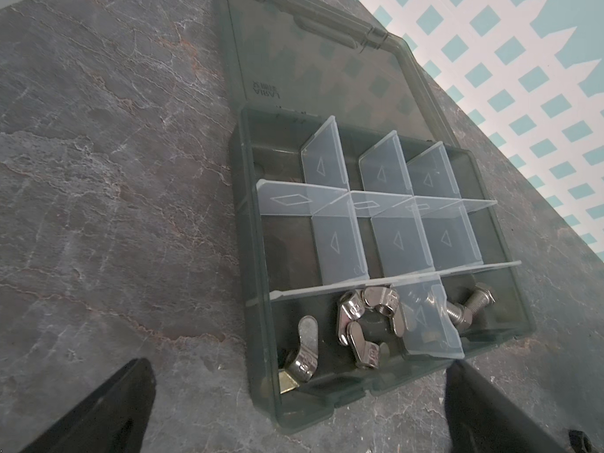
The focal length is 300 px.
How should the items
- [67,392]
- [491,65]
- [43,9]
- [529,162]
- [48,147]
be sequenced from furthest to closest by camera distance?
[529,162] → [491,65] → [43,9] → [48,147] → [67,392]

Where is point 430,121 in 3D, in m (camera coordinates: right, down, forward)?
(0.180, -0.139, 0.410)

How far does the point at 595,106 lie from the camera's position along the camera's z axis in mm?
466

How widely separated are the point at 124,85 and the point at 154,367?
189 mm

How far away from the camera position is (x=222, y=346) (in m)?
0.200

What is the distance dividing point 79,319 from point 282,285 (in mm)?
130

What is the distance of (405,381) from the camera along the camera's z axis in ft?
0.673

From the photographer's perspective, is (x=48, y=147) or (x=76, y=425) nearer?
(x=76, y=425)

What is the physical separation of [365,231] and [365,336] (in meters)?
0.093

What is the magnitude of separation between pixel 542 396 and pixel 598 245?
458 mm

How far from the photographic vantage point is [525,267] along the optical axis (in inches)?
17.39

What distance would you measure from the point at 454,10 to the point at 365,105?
0.245 meters

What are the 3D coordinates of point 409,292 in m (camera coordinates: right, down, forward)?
(0.094, 0.054, 0.267)

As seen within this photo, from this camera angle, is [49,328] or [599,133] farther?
[599,133]

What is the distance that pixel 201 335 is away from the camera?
0.644 ft

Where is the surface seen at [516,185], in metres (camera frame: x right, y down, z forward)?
(0.372, -0.068, 0.519)

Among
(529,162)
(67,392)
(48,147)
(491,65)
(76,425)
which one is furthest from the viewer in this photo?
(529,162)

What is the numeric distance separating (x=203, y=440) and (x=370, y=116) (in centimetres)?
33.7

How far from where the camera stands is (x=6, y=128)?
0.567 feet

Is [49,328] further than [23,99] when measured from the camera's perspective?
No

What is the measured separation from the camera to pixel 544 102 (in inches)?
19.18

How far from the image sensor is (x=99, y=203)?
0.613 ft

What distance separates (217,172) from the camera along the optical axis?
0.772 feet
